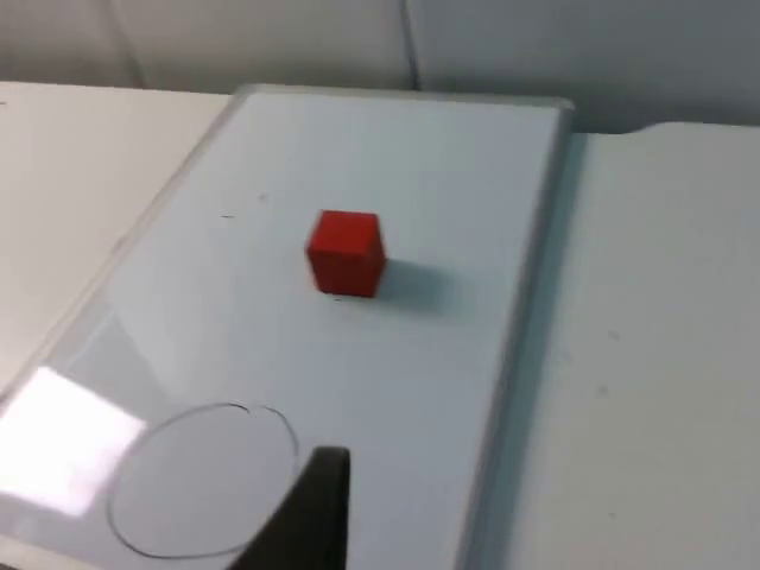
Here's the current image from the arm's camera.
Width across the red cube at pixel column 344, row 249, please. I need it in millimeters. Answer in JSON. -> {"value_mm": 66}
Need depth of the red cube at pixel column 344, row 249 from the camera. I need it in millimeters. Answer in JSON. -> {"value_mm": 567}
